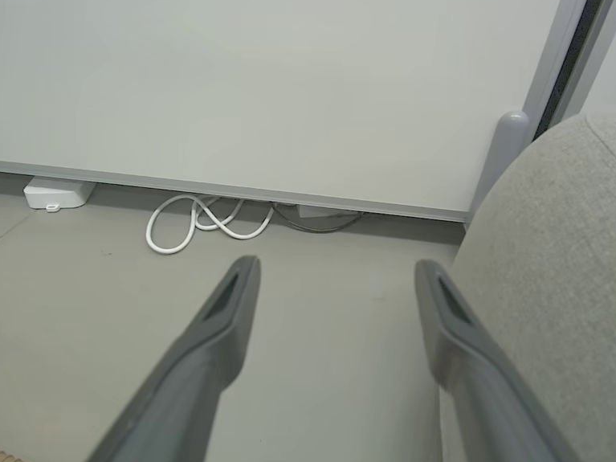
Looking through the camera, the wall panel located at (x=231, y=68) is about 53.4 cm away.
The depth of the surface at (x=510, y=430) is 5.9 cm.
Comparing the surface at (x=421, y=239) with the surface at (x=213, y=70), the nearer to the camera is the surface at (x=213, y=70).
The distance from the camera to the surface at (x=30, y=145) comes out to 65.7 cm.
The surface at (x=329, y=281) has a depth from the camera of 59.0 cm.
The range from the camera to the surface at (x=283, y=349) is 49.1 cm.
